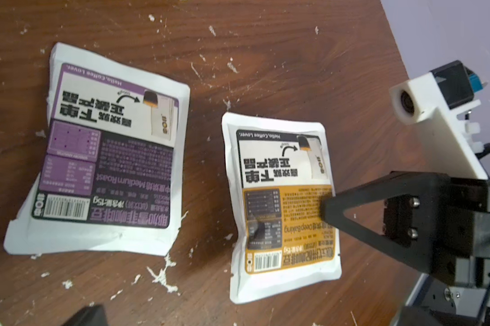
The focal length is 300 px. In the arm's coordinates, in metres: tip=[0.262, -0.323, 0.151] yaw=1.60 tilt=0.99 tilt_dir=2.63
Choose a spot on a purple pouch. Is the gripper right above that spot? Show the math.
Purple pouch: pixel (112, 157)
Where the gripper would land: (118, 279)
Offset right in the image ≈ -0.018 m
Offset up in the image ≈ 0.068 m
Image right, in the arm's axes = (cos(yaw), sin(yaw)) = (cos(1.60), sin(1.60)) = (-0.029, 1.000)
Image up, in the arm's axes = (-sin(yaw), cos(yaw)) = (-1.000, -0.029)
Move = offset right × image right + offset up × image up = -0.018 × (-0.029, 1.000) + 0.068 × (-1.000, -0.029) = (-0.067, -0.020) m
Target = tip + move = (0.262, -0.323) + (-0.067, -0.020) = (0.195, -0.343) m
Distance to move = √((-0.067)² + (-0.020)²) = 0.070 m
Lined up (within 0.02 m)? 0.070 ≥ 0.02, so no
